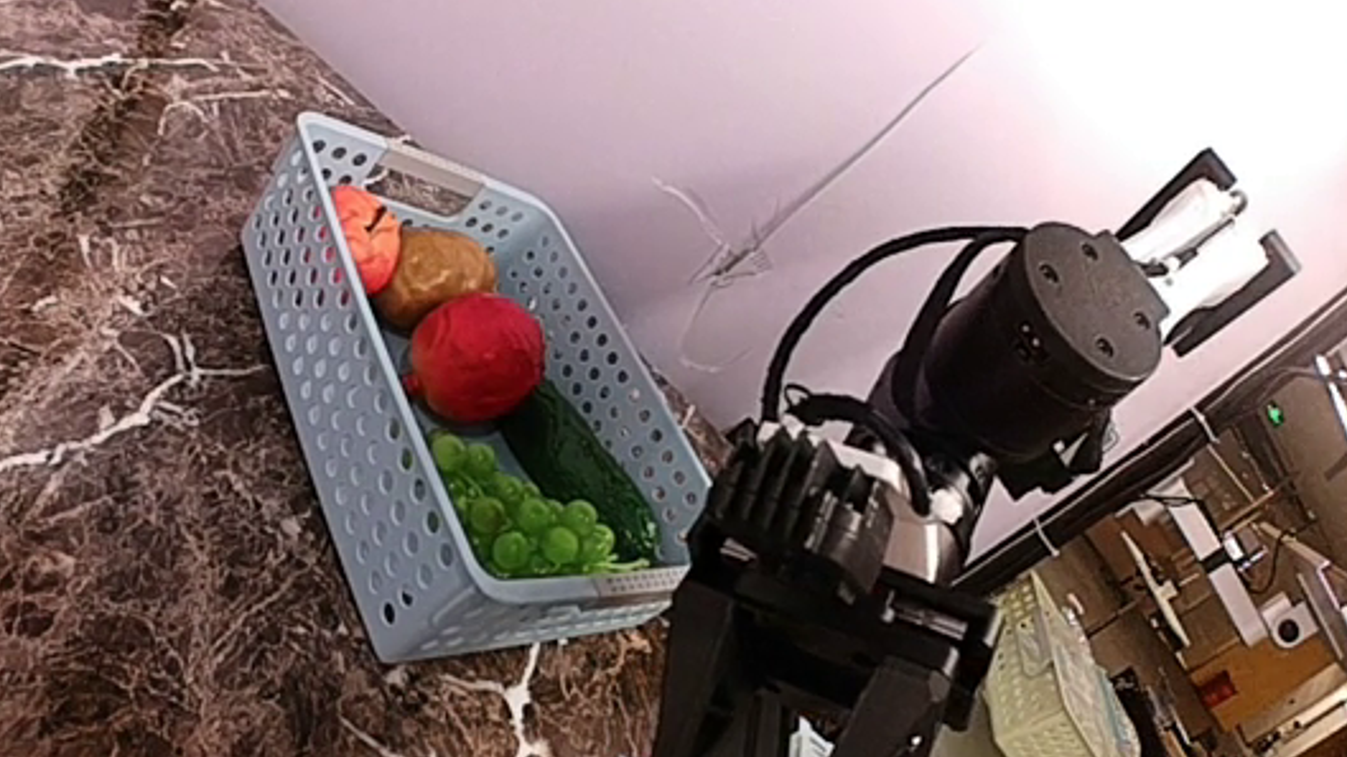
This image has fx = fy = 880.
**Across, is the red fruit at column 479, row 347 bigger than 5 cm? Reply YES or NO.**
YES

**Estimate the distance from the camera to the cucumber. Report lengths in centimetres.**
50.2 cm

